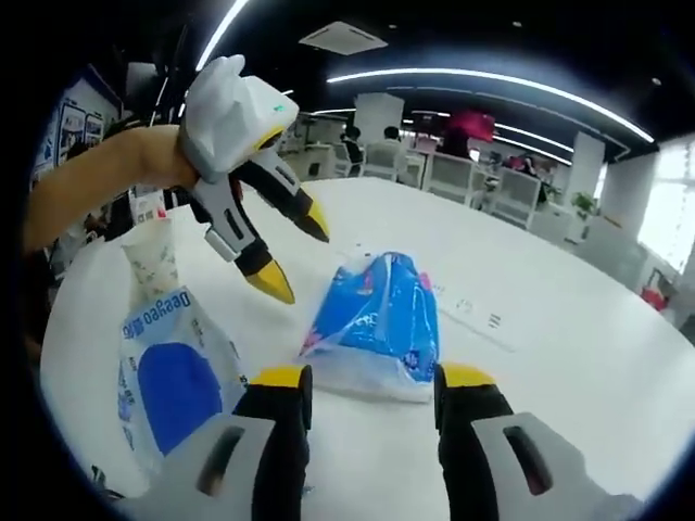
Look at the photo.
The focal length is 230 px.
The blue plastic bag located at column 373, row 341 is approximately 9.6 cm in width.
